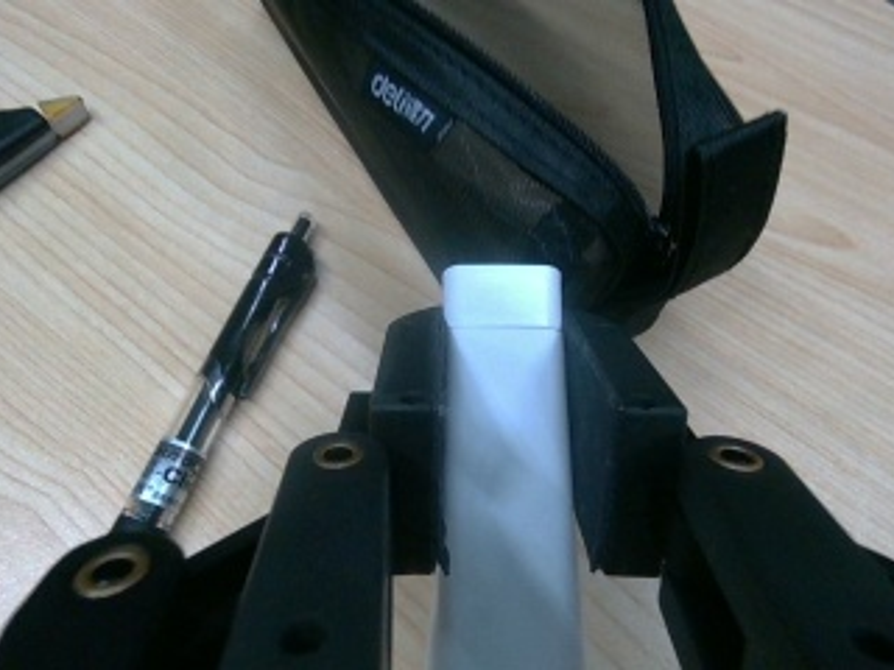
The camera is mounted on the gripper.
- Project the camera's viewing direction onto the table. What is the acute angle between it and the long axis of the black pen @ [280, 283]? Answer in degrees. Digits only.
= 13
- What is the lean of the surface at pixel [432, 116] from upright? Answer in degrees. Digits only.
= 29
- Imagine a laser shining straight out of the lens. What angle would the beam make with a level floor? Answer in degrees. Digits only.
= 61
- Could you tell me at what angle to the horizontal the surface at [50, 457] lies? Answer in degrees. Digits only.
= 0
